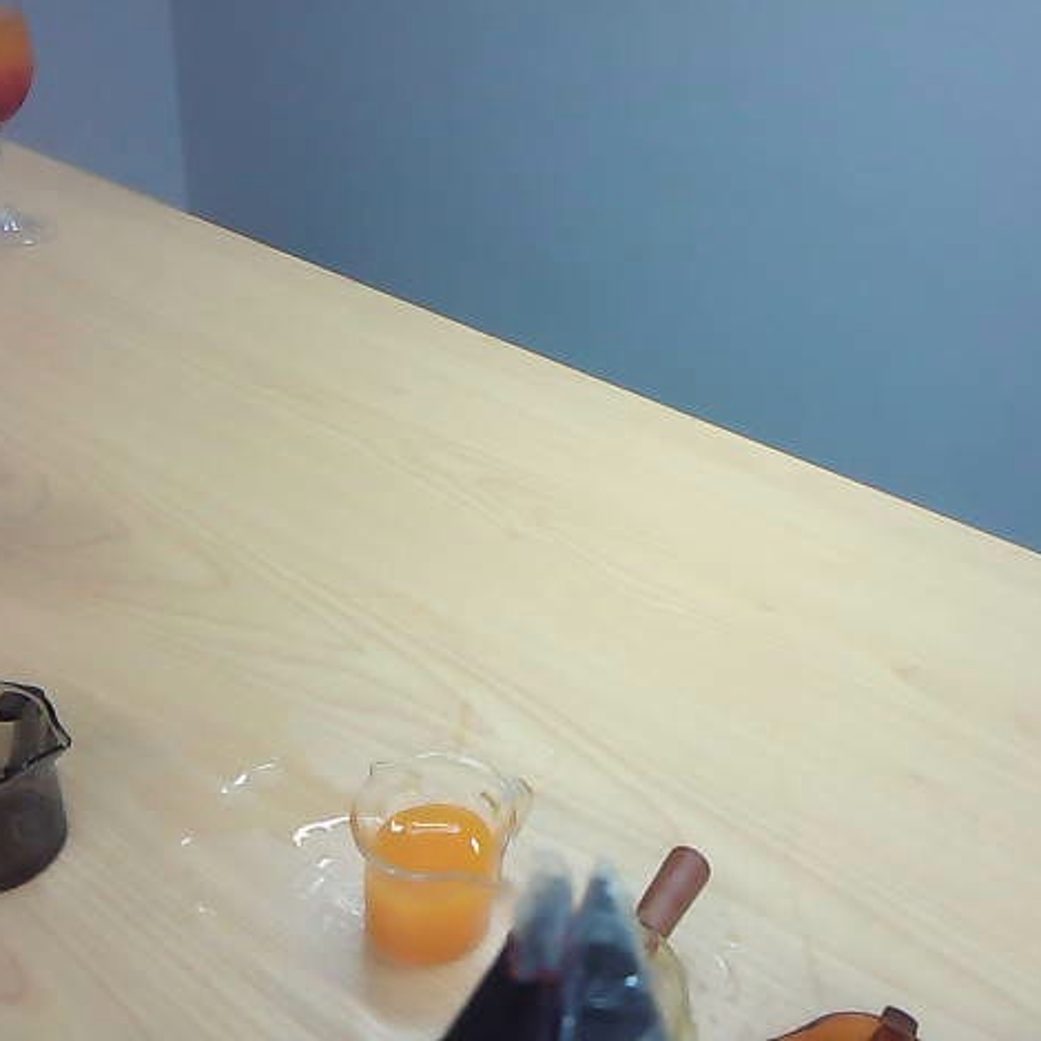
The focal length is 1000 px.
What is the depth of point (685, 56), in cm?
131.7
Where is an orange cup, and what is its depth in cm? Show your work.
Location: (435, 860)
Opposite edges: (350, 828), (500, 882)
Apparent size = √((500 − 350)² + (882 − 828)²) = 159 px
Real size ≈ 6.4 cm
Depth = focal length × real size / apparent size = 1000 × 6.4 / 159 = 40.3 cm
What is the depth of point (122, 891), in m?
0.396
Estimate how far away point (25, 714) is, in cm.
41.1
